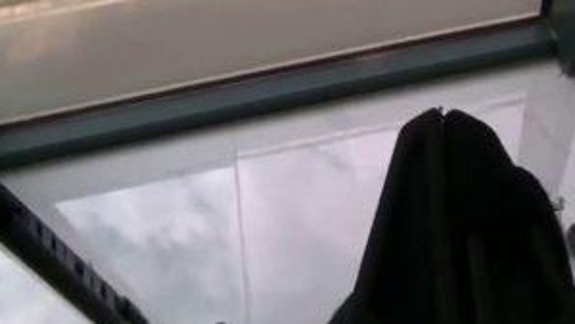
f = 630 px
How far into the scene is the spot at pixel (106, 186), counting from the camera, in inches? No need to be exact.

roughly 57in

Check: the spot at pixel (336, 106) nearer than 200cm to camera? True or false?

true

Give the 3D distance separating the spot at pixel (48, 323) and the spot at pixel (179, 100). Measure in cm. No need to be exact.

roughly 53cm

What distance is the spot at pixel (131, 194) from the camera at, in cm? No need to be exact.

roughly 142cm

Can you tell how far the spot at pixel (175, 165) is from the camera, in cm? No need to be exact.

roughly 144cm

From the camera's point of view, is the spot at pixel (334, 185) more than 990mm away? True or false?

true

